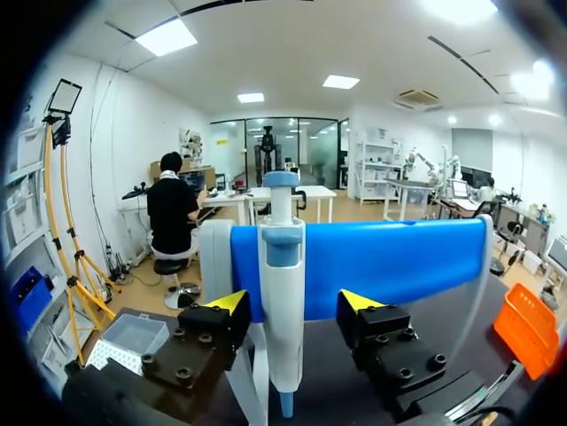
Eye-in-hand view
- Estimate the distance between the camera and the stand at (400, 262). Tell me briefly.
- Maybe 12.4 centimetres.
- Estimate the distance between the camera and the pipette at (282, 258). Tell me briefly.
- Maybe 8.6 centimetres.
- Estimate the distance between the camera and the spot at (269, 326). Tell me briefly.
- Maybe 9.3 centimetres.
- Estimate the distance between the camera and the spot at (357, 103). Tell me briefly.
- Maybe 368.3 centimetres.
